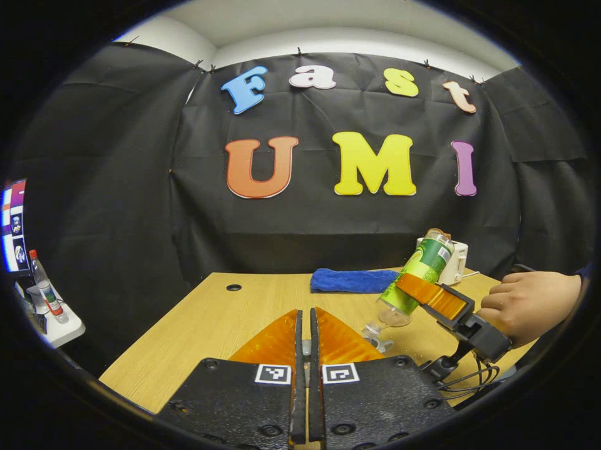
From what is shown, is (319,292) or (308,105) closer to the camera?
(319,292)

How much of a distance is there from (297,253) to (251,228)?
20.3cm

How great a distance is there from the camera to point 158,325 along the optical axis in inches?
12.67

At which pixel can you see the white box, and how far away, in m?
[457,262], 0.480 m

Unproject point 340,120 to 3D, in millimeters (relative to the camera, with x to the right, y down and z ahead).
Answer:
(164, -484, 704)

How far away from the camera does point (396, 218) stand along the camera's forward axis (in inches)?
27.44

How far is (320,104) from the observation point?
71.0cm

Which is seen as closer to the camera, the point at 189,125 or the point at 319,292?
the point at 319,292

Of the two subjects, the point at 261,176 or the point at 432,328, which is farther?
the point at 261,176

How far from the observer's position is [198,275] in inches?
30.20

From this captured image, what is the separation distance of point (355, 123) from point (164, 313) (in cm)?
119.3

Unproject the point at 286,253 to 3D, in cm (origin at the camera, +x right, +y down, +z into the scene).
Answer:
(-5.2, 12.0, 73.2)

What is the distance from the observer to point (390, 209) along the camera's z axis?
2.292ft

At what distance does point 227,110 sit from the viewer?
2.488 ft

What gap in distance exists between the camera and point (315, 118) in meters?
0.72

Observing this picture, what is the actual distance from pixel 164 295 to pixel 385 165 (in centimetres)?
107.1

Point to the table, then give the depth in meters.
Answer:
(215, 325), 0.376 meters

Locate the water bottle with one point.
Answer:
(431, 255)

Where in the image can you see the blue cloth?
(352, 281)

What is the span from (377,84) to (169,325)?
1.28 metres

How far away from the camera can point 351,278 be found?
1.982 ft
